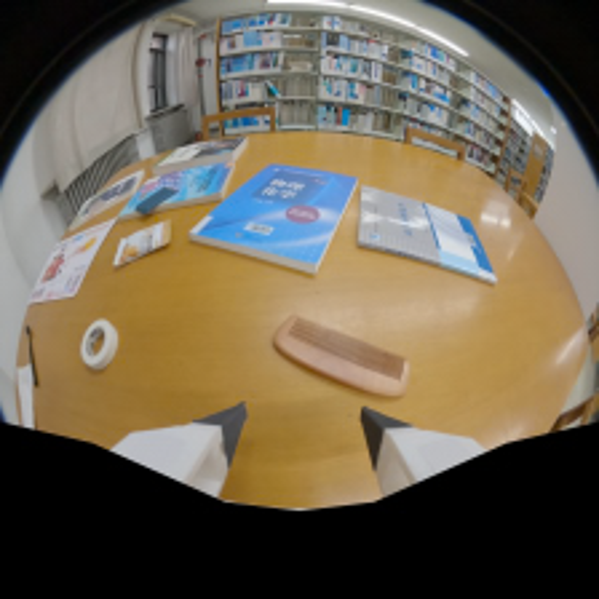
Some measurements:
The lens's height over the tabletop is 22.2 cm.
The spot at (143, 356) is 0.0 cm above the tabletop.
